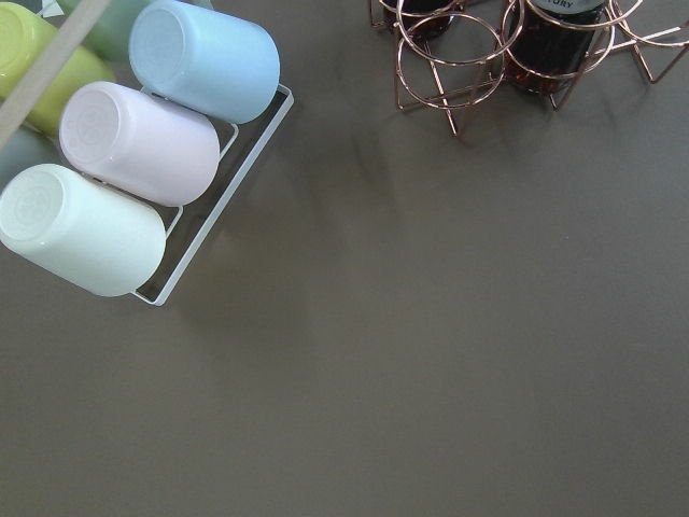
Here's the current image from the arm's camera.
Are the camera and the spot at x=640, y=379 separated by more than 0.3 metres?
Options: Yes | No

Yes

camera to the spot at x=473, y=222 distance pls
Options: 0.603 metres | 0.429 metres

0.429 metres

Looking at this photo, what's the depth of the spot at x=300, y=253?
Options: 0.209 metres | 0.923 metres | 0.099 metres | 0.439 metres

0.439 metres

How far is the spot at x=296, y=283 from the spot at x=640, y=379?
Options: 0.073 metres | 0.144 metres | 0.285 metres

0.285 metres

